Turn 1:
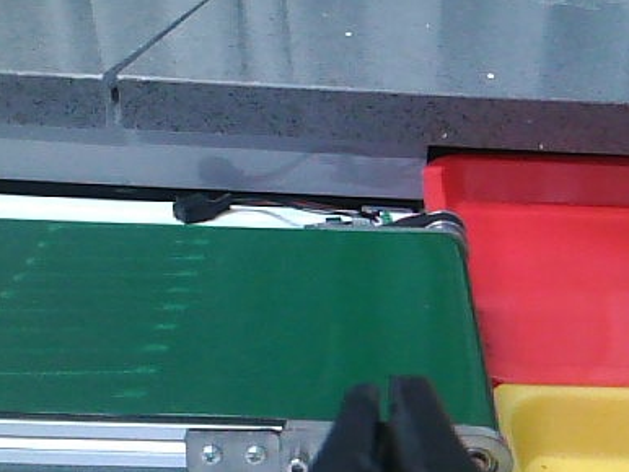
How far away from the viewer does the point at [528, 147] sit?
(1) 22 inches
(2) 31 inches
(1) 22 inches
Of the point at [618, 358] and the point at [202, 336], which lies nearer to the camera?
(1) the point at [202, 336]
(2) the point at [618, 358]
(1) the point at [202, 336]
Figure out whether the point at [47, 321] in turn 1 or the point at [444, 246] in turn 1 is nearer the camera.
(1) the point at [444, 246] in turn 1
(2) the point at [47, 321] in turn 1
(2) the point at [47, 321] in turn 1
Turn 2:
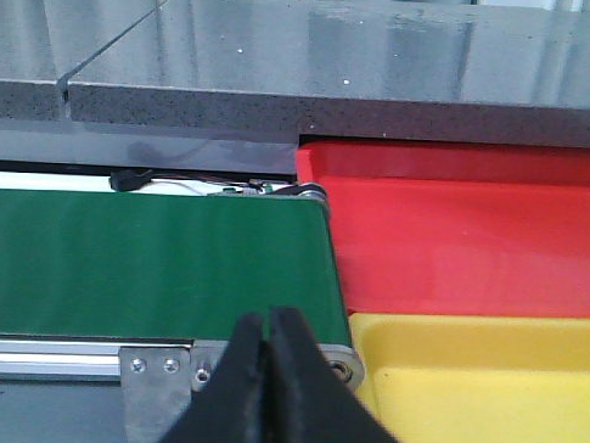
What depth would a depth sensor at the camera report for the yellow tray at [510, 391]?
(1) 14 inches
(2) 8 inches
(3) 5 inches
(1) 14 inches
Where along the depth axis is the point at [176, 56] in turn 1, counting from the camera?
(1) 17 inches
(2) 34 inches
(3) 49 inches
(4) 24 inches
(4) 24 inches
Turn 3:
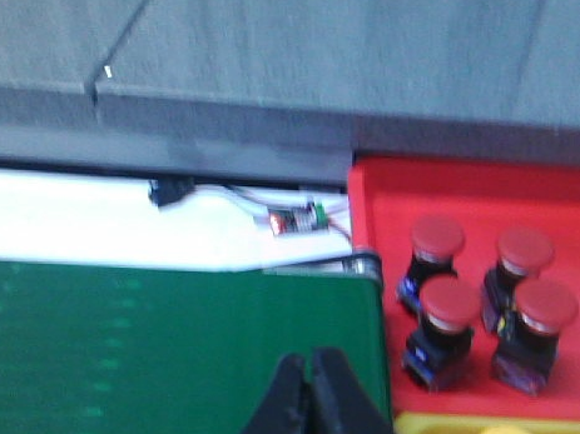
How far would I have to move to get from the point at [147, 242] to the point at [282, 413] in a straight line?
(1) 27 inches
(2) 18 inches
(2) 18 inches
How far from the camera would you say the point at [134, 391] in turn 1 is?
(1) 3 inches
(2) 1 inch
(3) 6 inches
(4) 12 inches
(4) 12 inches
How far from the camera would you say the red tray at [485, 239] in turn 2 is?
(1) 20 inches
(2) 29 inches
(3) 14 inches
(1) 20 inches
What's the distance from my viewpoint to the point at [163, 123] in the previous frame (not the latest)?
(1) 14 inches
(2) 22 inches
(2) 22 inches
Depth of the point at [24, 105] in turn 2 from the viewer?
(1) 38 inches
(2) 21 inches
(2) 21 inches
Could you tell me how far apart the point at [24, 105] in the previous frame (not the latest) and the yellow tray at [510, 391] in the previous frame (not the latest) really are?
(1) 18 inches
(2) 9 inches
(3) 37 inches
(1) 18 inches
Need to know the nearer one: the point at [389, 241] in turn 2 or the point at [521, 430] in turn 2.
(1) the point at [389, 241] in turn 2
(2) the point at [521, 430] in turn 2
(2) the point at [521, 430] in turn 2
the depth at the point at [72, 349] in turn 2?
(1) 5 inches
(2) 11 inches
(2) 11 inches
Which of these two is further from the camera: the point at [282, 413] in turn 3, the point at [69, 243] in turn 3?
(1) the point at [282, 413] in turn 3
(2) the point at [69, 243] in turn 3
(2) the point at [69, 243] in turn 3
